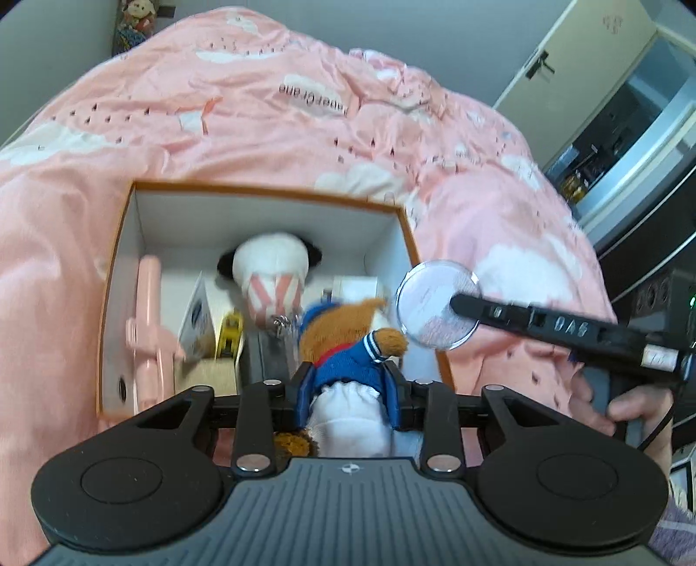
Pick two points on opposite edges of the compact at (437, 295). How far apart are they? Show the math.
Physical size ≈ 7.1 cm
Endpoints: (434, 349), (440, 260)
Apparent size = √((440 − 434)² + (349 − 260)²) = 89 px
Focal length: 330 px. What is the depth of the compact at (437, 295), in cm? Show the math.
Depth = focal length × physical size ÷ apparent size = 330 × 7.1 ÷ 89 = 26.3 cm
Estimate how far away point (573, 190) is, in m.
3.20
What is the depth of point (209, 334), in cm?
27.7
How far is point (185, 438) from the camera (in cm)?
6.4
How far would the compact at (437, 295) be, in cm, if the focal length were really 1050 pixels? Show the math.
Depth = focal length × physical size ÷ apparent size = 1050 × 7.1 ÷ 89 = 83.8 cm
